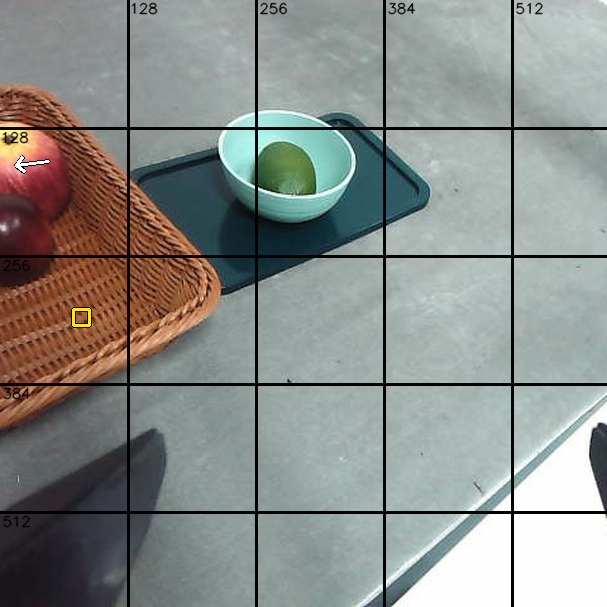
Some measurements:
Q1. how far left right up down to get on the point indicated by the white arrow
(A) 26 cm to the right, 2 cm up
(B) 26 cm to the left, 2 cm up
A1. (B)

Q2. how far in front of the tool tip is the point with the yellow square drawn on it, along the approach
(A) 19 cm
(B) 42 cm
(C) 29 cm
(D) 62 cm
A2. (C)

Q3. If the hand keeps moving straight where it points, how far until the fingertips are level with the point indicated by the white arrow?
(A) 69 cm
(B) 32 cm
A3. (B)

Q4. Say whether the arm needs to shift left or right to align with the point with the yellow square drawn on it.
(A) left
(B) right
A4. (A)

